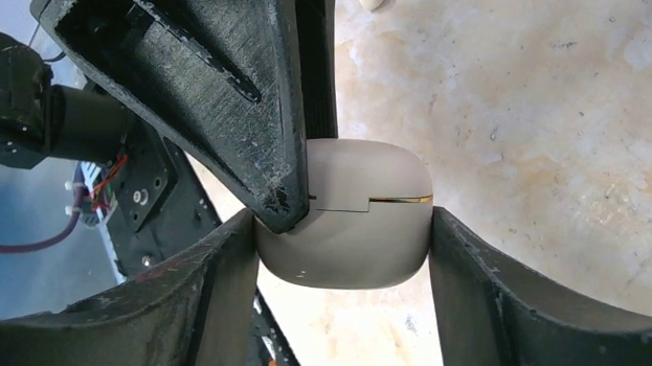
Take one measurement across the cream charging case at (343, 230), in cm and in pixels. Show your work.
True span ≈ 4.3 cm
Opposite edges: (339, 288), (350, 141)
Span in pixels = √((350 - 339)² + (288 - 141)²) = 147 px
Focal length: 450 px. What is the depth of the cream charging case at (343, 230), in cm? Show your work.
Distance = focal length × true span / span in pixels = 450 × 4.3 / 147 = 13.2 cm
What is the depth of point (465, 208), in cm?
22.6
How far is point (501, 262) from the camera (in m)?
0.099
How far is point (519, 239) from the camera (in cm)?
20.9
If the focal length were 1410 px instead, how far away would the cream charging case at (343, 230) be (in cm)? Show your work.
Distance = focal length × true span / span in pixels = 1410 × 4.3 / 147 = 41.2 cm
